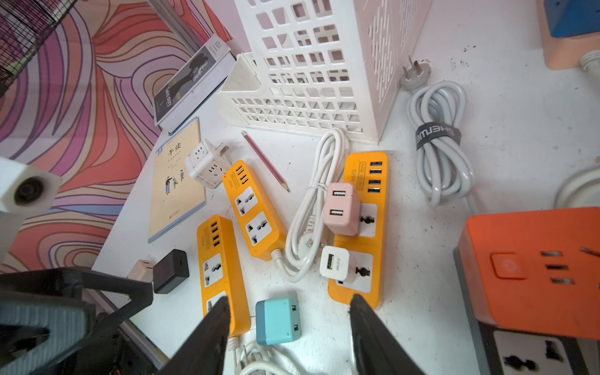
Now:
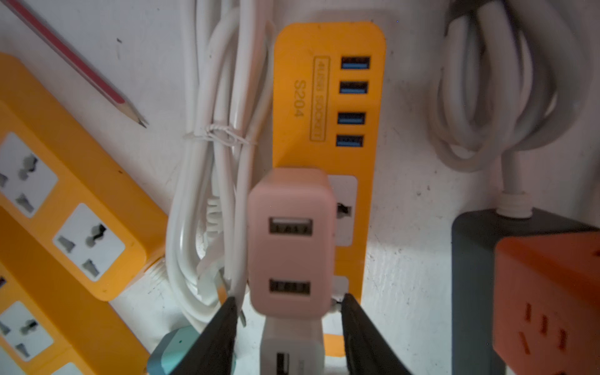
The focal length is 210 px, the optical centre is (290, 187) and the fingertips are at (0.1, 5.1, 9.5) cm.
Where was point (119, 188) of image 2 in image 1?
[274, 212]
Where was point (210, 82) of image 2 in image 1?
[321, 169]
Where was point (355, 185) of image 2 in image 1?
[376, 208]
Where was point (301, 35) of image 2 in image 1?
[355, 155]
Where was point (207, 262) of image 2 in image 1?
[306, 233]
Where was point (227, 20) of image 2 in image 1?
[331, 152]
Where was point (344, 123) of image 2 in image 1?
[371, 183]
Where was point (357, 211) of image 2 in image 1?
[377, 221]
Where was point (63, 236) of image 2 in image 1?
[249, 225]
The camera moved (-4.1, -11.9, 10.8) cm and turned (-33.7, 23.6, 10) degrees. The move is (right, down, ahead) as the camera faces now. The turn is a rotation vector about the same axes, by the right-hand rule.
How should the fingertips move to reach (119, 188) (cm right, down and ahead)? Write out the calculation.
Match in image 1: (274, 212)
Lens distortion: small
Without the rotation = (274, 212) rotated by (33.7, -23.6, -10) degrees = (161, 86)
Disparity in y = 86 - 188 = -102 px
Pixels from centre = 86 - 187 = -101 px
Depth = (focal length · move down - pixels from centre · move ahead) / disparity = (210 · (-11.9) - (-101) · 10.8) / (-102) = (-2499 - (-1090.8)) / (-102) = -1408.2 / (-102) = 13.8 cm
Right of the camera = (x - centre x) · depth / focal length = (119 - 290) · 13.8 / 210 = -11.2 cm
Down from the camera = (y - centre y) · depth / focal length = (188 - 187) · 13.8 / 210 = 0.1 cm
From the fingertips = (right, down, depth) - fingertips = (-11.2, 0.1, 13.8) - (0.1, 5.1, 9.5) = (-11.3, -5.0, 4.3) cm
Would closing now pinch that exact spot? no
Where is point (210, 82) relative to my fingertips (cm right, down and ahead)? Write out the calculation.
Match in image 1: (321, 169)
Lens distortion: small
Without the rotation = (321, 169) rotated by (33.7, -23.6, -10) degrees = (208, 16)
Disparity in y = 16 - 82 = -66 px
Pixels from centre = 16 - 187 = -171 px
Depth = (focal length · move down - pixels from centre · move ahead) / disparity = (210 · (-11.9) - (-171) · 10.8) / (-66) = (-2499 - (-1846.8)) / (-66) = -652.2 / (-66) = 9.9 cm
Right of the camera ≈ -3.8 cm
Down from the camera ≈ -4.6 cm
From the fingertips = (right, down, depth) - fingertips = (-3.8, -4.6, 9.9) - (0.1, 5.1, 9.5) = (-3.9, -9.7, 0.4) cm
Would closing now pinch that exact spot? no
